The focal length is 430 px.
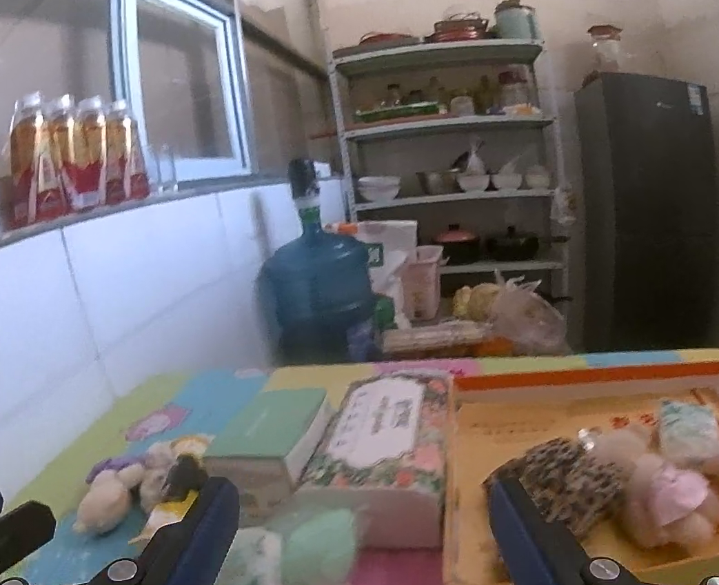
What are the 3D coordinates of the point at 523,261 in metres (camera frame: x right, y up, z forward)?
(0.767, 0.168, 1.908)

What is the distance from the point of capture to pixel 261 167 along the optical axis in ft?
4.290

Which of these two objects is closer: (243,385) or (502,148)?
(243,385)

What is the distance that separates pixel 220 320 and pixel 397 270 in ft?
2.200

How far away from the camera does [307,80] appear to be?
211.6 cm

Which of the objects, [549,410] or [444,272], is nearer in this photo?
[549,410]

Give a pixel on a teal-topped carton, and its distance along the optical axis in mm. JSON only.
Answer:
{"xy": [266, 444], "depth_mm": 249}

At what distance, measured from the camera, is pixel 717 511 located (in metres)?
0.159

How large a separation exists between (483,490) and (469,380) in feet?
0.403

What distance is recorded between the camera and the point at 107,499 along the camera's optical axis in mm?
257

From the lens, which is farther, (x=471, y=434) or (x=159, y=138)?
(x=159, y=138)

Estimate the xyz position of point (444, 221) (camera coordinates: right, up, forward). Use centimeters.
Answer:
(43.6, 37.7, 216.0)

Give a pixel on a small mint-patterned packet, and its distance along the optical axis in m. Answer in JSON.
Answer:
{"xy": [691, 433], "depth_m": 0.225}

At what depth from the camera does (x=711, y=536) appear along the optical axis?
0.490ft

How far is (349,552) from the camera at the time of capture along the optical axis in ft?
0.645

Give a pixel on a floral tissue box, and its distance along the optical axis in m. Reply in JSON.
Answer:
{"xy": [383, 450], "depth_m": 0.238}

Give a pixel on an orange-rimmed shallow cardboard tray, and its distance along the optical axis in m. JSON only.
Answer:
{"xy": [597, 379], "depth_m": 0.342}

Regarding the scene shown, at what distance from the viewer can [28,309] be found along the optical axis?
402 mm

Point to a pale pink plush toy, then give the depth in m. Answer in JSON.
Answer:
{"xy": [670, 503], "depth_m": 0.170}

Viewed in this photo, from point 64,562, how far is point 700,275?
221.2 centimetres

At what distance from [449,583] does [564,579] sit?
0.425 ft

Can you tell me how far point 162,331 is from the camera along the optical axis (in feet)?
2.176
